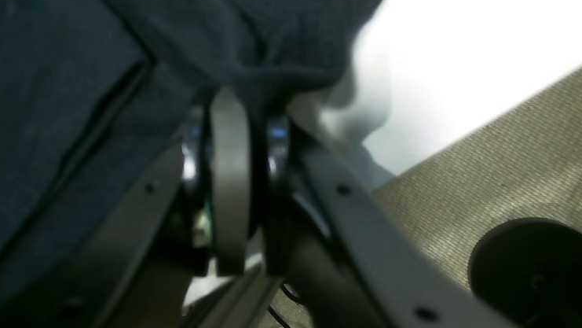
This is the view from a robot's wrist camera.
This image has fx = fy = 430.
### How far off is the spot at (136, 228) from whoever took this picture? Roughly is fine.
The depth is 72 mm.

### which is nearer, the spot at (1, 223) or the spot at (328, 18)
The spot at (328, 18) is nearer.

### the depth at the spot at (468, 183)? Roughly is fine.
Maybe 868 mm.

### What's the distance between the spot at (364, 203) and the spot at (388, 267)? Roughly is fine.
About 17 mm.

### What is the true 3D distance from the spot at (468, 183) to the spot at (328, 18)? Roughly is fine.
It comes to 818 mm.

### What's the range from the camera to the spot at (364, 203)? Roughly is fine.
Estimated at 81 mm.

### Say how far the spot at (420, 119) is from the spot at (136, 228). Roughly is fine.
Around 96 mm, point to point.

### Depth of the spot at (388, 267) from the viewer? Roughly is fine.
That's 67 mm.

